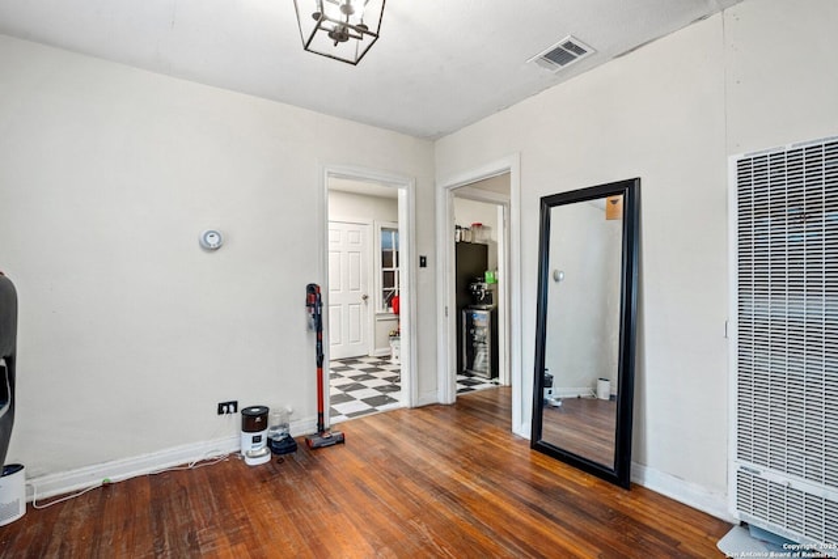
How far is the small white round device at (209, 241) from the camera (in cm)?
286.5
